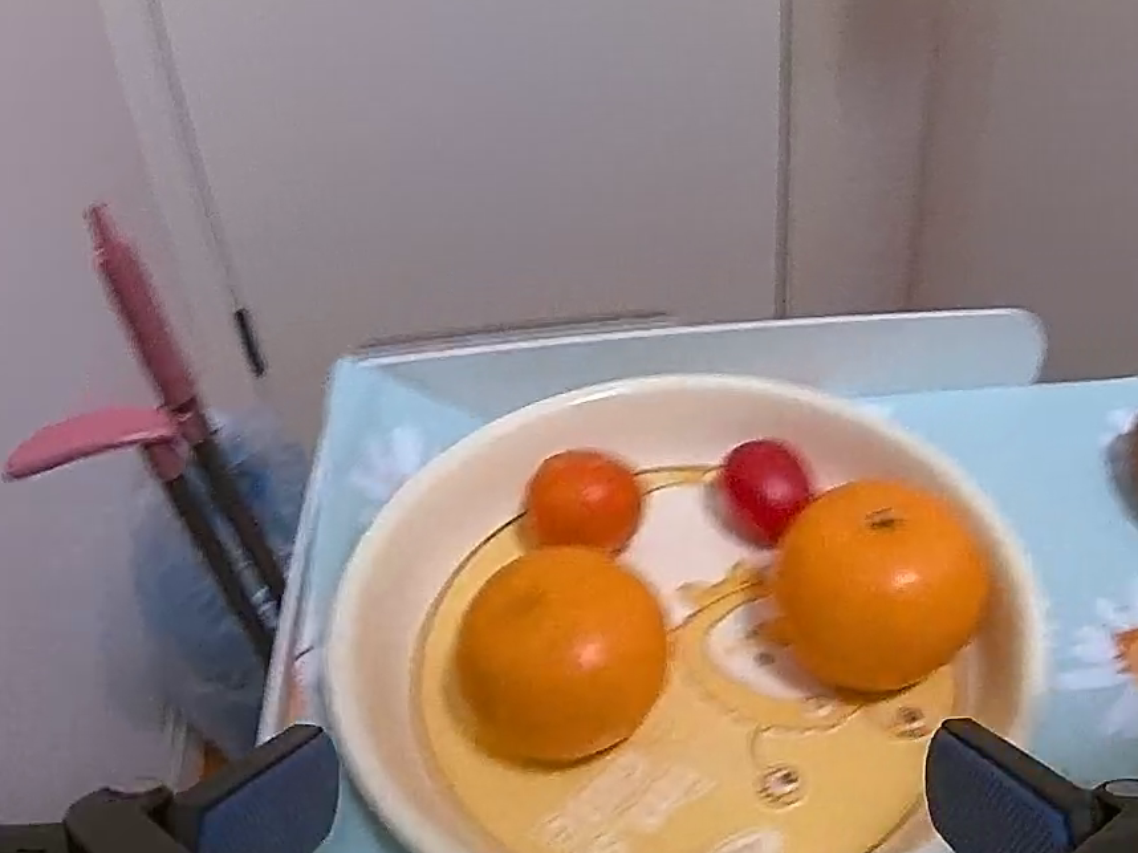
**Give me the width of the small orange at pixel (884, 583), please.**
Around 5.9 centimetres.

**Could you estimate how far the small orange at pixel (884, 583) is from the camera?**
Around 25.6 centimetres.

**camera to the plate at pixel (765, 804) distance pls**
Around 26.0 centimetres.

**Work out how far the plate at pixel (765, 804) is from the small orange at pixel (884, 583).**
Around 6.8 centimetres.

